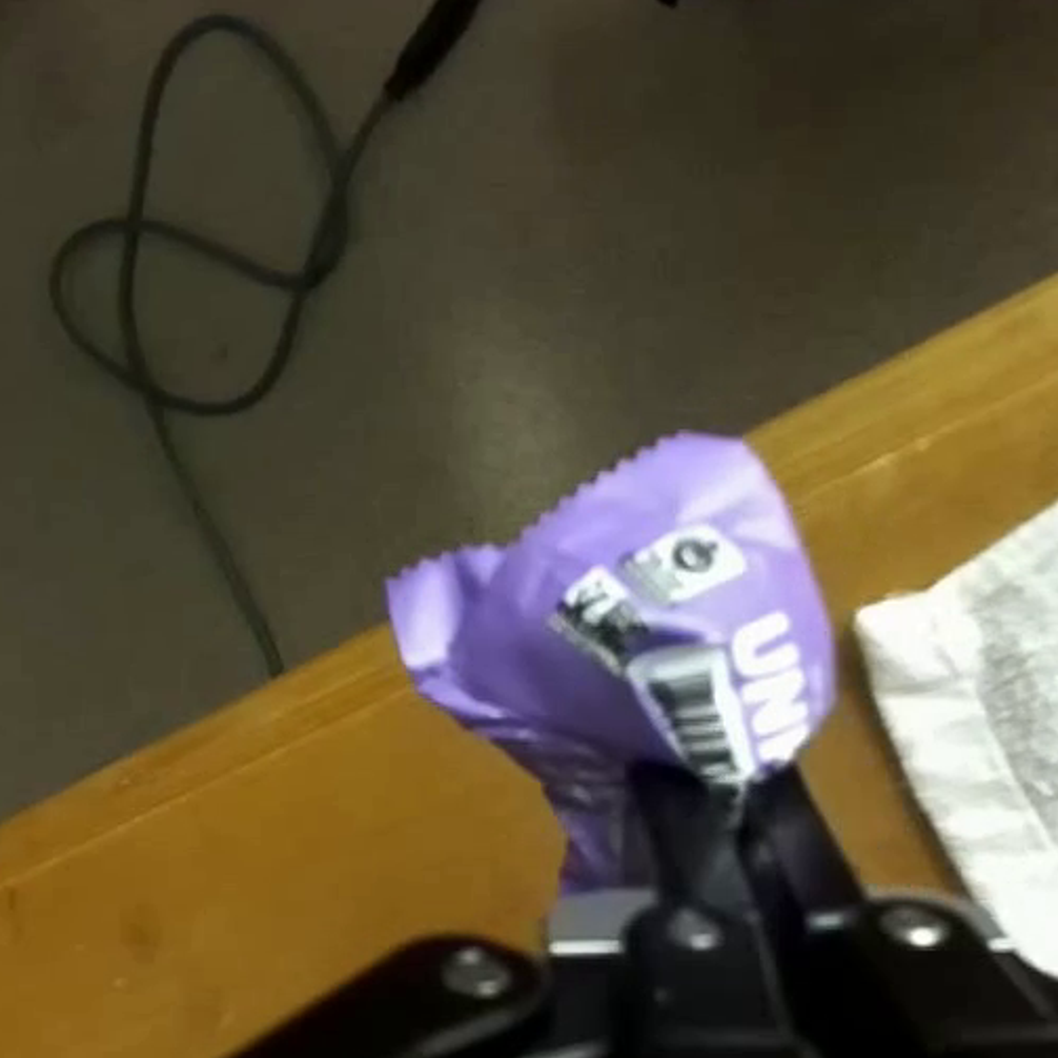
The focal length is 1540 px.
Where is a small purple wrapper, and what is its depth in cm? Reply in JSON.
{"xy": [621, 640], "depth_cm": 14.6}
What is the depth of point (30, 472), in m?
1.416
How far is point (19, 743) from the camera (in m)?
1.484
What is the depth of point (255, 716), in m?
0.326
